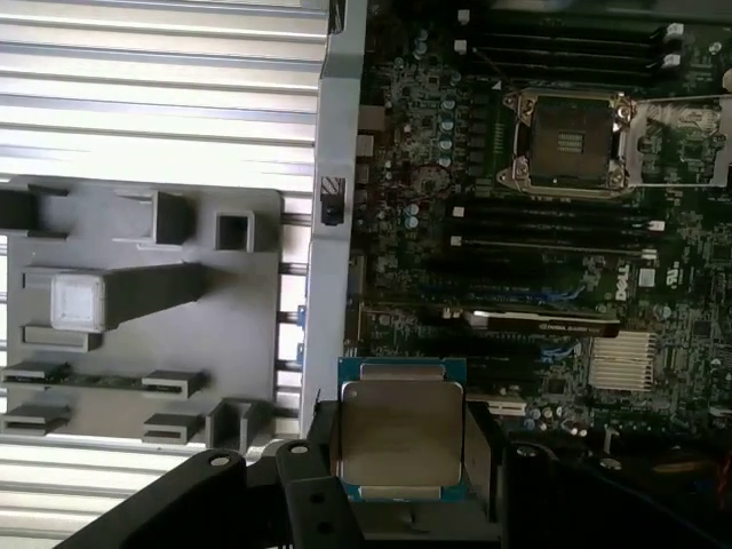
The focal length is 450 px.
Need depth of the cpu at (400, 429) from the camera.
approx. 15.8 centimetres
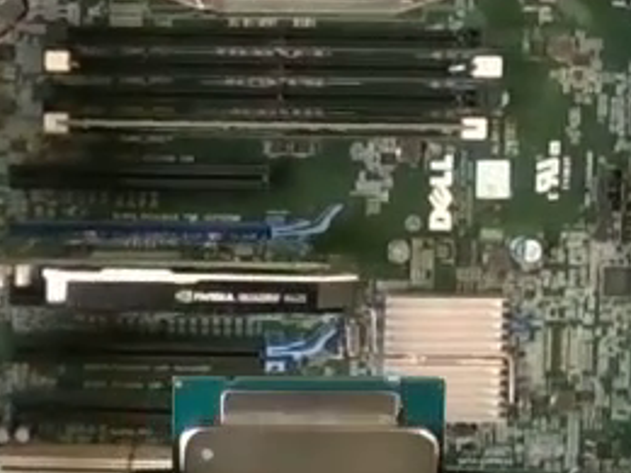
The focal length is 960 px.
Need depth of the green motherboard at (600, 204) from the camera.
approx. 34.7 centimetres
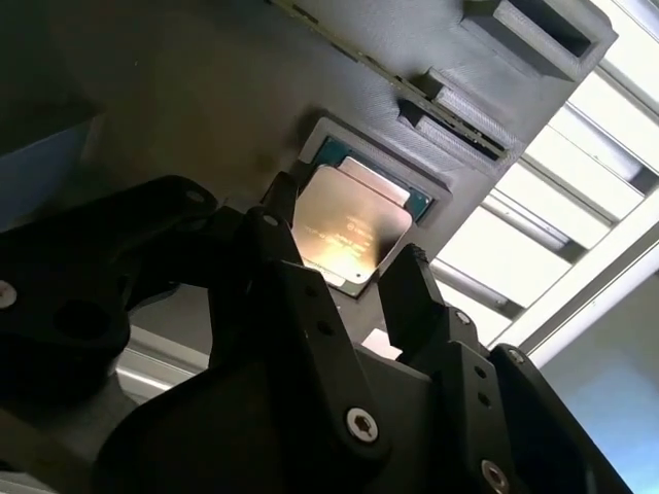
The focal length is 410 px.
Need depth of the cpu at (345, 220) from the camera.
approx. 15.2 centimetres
